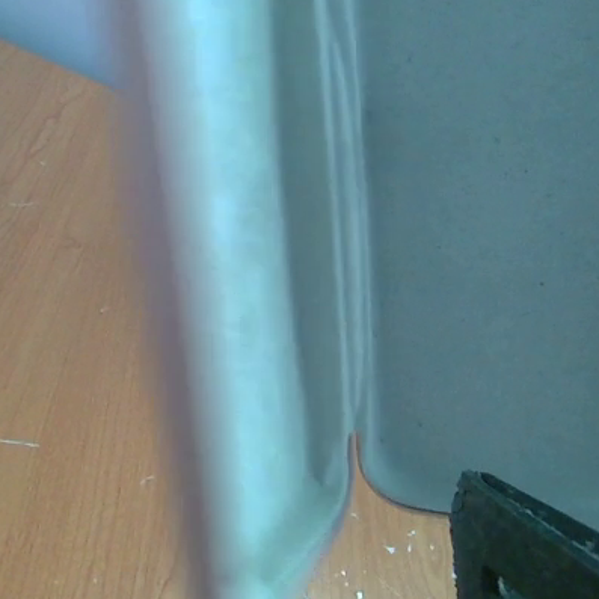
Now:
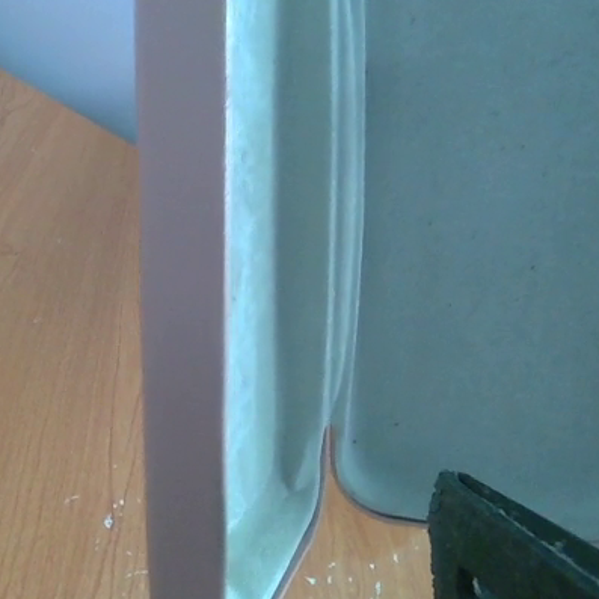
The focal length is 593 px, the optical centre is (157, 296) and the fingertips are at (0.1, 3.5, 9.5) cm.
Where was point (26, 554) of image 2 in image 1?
[108, 532]
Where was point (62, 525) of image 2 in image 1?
[140, 504]
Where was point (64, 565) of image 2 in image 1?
[144, 541]
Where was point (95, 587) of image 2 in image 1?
[175, 561]
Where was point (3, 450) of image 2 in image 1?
[80, 436]
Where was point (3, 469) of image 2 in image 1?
[82, 455]
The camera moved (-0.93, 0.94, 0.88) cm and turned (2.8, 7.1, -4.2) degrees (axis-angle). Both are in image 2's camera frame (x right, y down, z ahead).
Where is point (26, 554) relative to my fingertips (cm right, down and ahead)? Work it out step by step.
Match in image 1: (108, 532)
Lens distortion: small
With the camera's turn undone = (108, 532) rotated by (-2.8, -7.1, 4.2) degrees = (12, 564)
Disparity in x = 12 - 26 = -14 px
Pixels from centre = 12 - 157 = -145 px
Depth = (focal length * move right - pixels from centre * move ahead) / disparity = (593 * (-0.93) - (-145) * 0.88) / (-14) = (-551.49 - (-127.6)) / (-14) = -423.89 / (-14) = 30.3 cm
Right of the camera ≈ -6.8 cm
Down from the camera ≈ 13.3 cm
From the fingertips = (right, down, depth) - fingertips = (-6.8, 13.3, 30.3) - (0.1, 3.5, 9.5) = (-6.9, 9.8, 20.8) cm
Between the fingers? no
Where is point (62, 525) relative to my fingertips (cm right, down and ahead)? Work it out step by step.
Match in image 1: (140, 504)
Lens distortion: small
With the camera's turn undone = (140, 504) rotated by (-2.8, -7.1, 4.2) degrees = (48, 536)
Disparity in x = 48 - 62 = -14 px
Pixels from centre = 48 - 157 = -109 px
Depth = (focal length * move right - pixels from centre * move ahead) / disparity = (593 * (-0.93) - (-109) * 0.88) / (-14) = (-551.49 - (-95.92)) / (-14) = -455.57 / (-14) = 32.5 cm
Right of the camera ≈ -5.3 cm
Down from the camera ≈ 12.7 cm
From the fingertips = (right, down, depth) - fingertips = (-5.3, 12.7, 32.5) - (0.1, 3.5, 9.5) = (-5.4, 9.2, 23.0) cm
Between the fingers? no
